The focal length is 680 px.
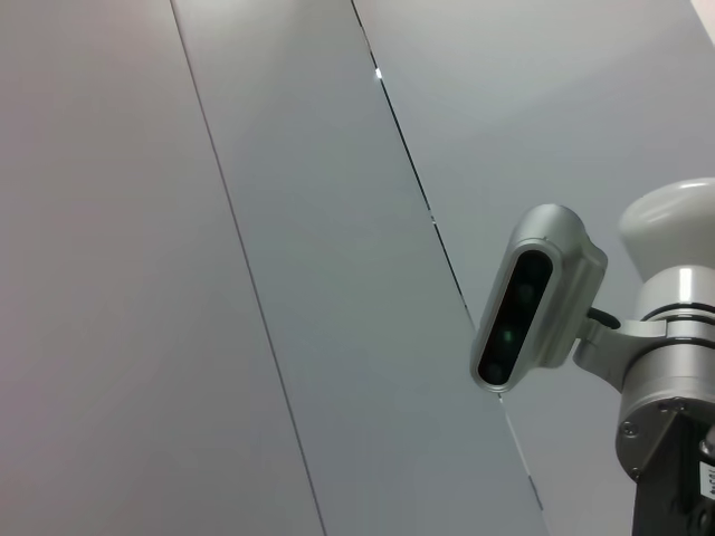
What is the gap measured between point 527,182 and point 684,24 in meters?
0.21

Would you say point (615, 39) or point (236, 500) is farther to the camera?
point (615, 39)

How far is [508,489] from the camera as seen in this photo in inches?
29.70

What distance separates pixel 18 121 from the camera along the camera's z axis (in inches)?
19.63

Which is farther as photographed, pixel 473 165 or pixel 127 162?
pixel 473 165

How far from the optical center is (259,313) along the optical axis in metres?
0.60

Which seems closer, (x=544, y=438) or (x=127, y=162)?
(x=127, y=162)

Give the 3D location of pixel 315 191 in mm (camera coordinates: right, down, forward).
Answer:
(-37, -84, 721)

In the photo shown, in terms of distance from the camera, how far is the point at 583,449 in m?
0.76

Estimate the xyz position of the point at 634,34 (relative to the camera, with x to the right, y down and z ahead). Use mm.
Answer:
(289, -242, 700)

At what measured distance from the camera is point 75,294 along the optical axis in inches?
18.79

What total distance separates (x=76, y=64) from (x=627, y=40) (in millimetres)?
531

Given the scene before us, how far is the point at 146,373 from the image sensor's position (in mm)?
496

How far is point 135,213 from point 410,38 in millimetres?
449

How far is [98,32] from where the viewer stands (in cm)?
59.7

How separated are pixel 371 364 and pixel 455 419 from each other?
0.13 meters

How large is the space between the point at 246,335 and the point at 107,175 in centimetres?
17.1

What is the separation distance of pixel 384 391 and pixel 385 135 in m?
0.34

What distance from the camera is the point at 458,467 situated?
0.71m

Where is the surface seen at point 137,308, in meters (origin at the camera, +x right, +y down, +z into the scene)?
(-0.159, 0.029, 0.513)

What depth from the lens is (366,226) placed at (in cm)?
75.9
